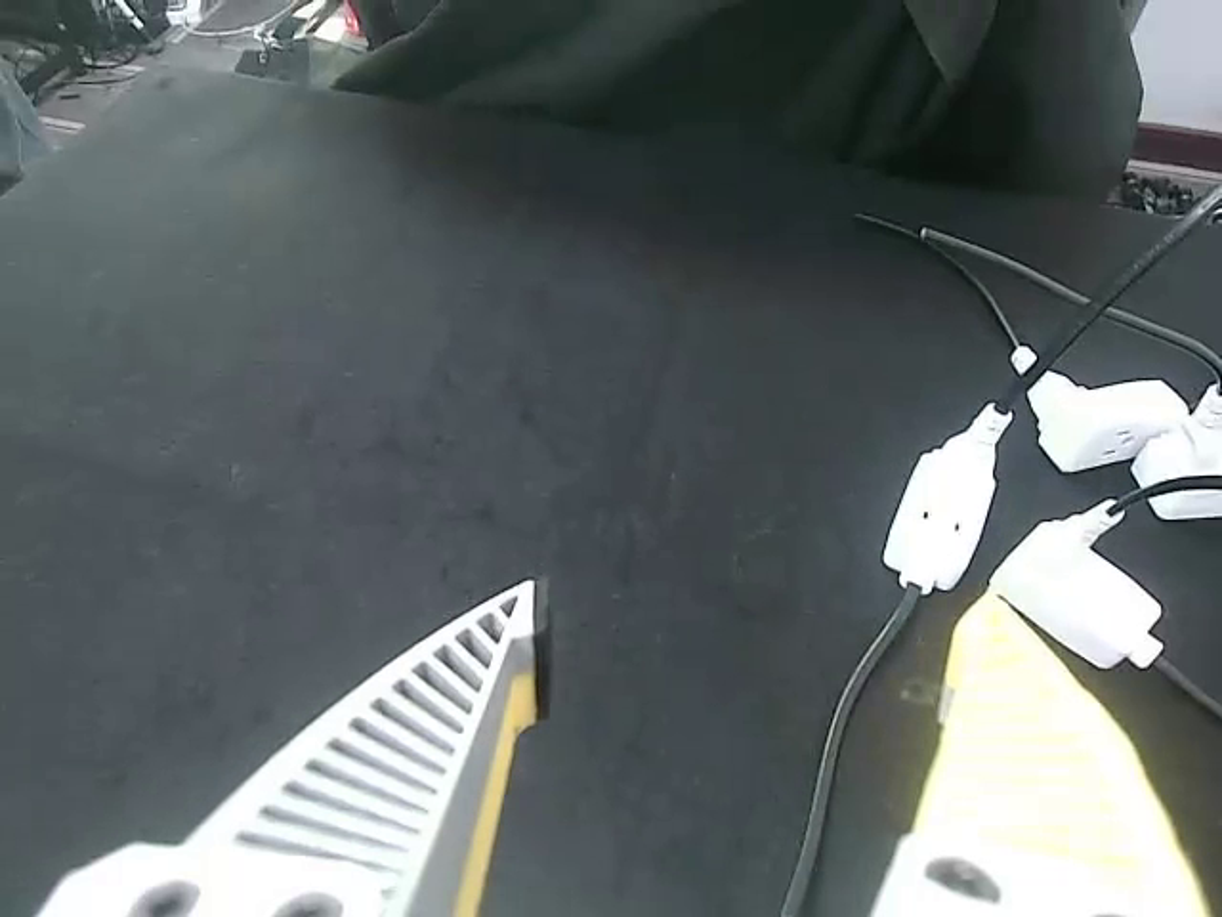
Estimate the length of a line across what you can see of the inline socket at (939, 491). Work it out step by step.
Actual span ≈ 2.9 cm
Opposite edges: (909, 479), (988, 511)
Apparent span = √((988 - 909)² + (511 - 479)²) = 85 px
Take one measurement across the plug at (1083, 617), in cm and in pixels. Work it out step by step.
Actual span ≈ 5.4 cm
Opposite edges: (1045, 523), (1104, 670)
Apparent span = √((1104 - 1045)² + (670 - 523)²) = 158 px
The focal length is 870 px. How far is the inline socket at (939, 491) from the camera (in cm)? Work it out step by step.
Depth = focal length × actual span / apparent span = 870 × 2.9 / 85 = 29.7 cm
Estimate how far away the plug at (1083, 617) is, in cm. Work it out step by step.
Depth = focal length × actual span / apparent span = 870 × 5.4 / 158 = 29.7 cm
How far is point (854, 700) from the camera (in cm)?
29.6
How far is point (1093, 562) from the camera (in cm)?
29.7
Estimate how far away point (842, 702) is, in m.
0.295
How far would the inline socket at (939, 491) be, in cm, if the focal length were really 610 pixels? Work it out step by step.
Depth = focal length × actual span / apparent span = 610 × 2.9 / 85 = 20.8 cm
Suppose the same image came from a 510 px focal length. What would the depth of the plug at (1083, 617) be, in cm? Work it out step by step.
Depth = focal length × actual span / apparent span = 510 × 5.4 / 158 = 17.4 cm
